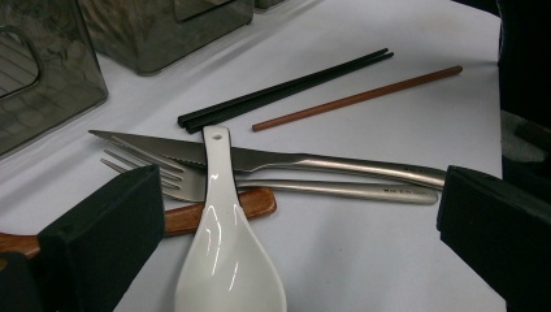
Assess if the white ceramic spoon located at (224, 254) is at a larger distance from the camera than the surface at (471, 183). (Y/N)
Y.
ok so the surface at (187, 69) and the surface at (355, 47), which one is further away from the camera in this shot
The surface at (355, 47).
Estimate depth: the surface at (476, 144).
Approximately 22.5 centimeters.
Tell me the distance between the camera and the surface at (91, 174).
Approximately 15.4 centimeters.
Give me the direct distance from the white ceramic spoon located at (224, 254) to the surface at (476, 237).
Approximately 9.4 centimeters.
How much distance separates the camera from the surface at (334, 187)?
Approximately 16.8 centimeters.
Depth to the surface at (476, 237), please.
Approximately 7.2 centimeters.
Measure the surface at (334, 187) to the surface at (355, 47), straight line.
Approximately 20.1 centimeters.
